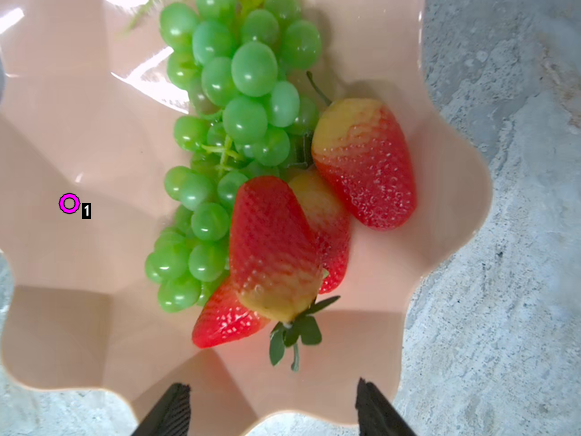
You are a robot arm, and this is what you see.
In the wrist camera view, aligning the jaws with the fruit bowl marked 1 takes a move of 121 mm left and 18 mm up.
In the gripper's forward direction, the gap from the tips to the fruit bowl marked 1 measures 108 mm.
